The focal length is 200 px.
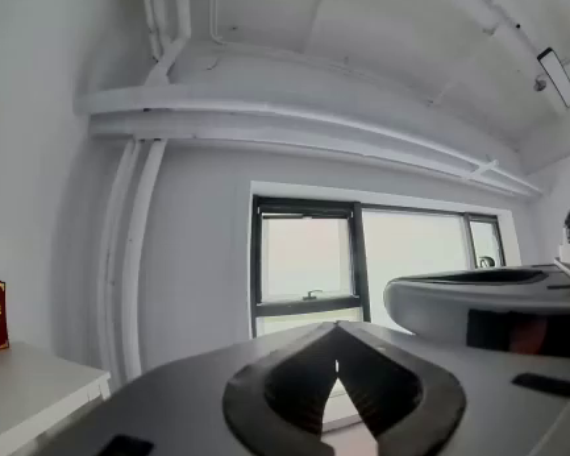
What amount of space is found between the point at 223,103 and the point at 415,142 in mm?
1343

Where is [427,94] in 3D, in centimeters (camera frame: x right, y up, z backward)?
(162.3, 163.2, -168.2)

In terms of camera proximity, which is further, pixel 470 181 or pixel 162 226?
pixel 470 181

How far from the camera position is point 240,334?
112.0 cm

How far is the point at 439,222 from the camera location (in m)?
1.793

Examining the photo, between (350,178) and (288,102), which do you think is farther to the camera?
(350,178)

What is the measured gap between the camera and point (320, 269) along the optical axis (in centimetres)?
154.3

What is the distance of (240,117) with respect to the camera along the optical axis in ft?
3.658

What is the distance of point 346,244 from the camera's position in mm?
1618

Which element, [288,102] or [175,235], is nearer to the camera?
[288,102]

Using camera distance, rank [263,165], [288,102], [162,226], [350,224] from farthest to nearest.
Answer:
1. [350,224]
2. [263,165]
3. [162,226]
4. [288,102]

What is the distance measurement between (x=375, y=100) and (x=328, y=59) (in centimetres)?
64.9

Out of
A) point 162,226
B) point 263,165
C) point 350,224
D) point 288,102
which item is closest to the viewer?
point 288,102

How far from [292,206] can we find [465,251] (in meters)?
2.145

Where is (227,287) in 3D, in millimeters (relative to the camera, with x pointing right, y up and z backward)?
(-348, -351, -1169)

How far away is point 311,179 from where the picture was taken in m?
1.407

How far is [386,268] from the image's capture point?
5.199 feet

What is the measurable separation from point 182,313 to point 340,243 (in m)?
1.239

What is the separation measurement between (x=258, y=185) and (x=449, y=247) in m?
2.118

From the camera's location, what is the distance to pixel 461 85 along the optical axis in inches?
55.67

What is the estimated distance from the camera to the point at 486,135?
178.3 cm

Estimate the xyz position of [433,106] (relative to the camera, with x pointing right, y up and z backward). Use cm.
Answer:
(168.5, 146.6, -167.0)

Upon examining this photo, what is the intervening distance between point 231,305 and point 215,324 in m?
0.149
